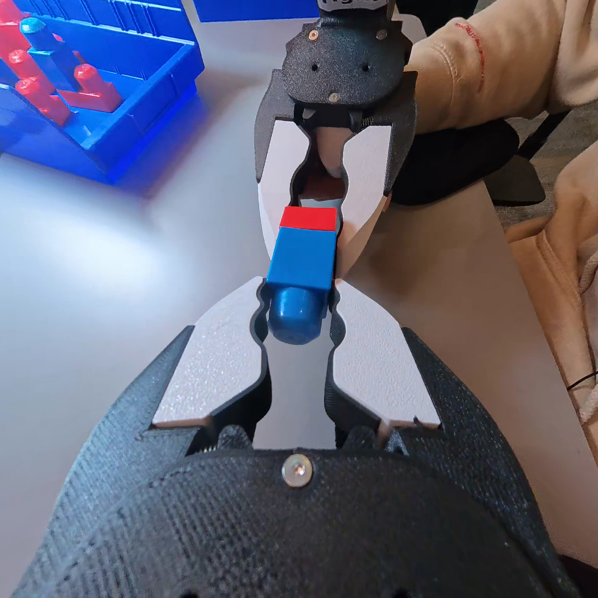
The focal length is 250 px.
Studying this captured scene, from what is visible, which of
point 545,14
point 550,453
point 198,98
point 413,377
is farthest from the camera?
point 198,98

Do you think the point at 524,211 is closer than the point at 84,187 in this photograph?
No

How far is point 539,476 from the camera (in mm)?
168

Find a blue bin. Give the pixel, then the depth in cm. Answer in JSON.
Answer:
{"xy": [135, 106], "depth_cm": 25.8}

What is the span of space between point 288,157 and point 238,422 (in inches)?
6.00

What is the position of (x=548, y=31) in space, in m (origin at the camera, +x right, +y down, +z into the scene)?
(0.226, -0.242, 0.227)

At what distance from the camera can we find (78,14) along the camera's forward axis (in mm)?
320

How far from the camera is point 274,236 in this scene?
0.524 ft

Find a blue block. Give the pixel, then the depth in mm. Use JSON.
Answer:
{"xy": [302, 258], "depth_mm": 126}

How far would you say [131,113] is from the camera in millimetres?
257

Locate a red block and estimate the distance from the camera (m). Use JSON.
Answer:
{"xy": [308, 218], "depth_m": 0.142}

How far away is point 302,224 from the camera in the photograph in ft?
0.46

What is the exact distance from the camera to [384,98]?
0.477ft

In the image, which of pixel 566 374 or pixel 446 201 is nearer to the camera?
pixel 566 374

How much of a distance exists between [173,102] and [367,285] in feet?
1.04

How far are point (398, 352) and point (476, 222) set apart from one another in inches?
9.50

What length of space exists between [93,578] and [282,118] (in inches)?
7.89

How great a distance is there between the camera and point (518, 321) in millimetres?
210

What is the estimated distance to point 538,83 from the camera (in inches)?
9.99

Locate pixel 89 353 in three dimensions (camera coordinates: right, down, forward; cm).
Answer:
(-17.4, 4.6, 20.9)
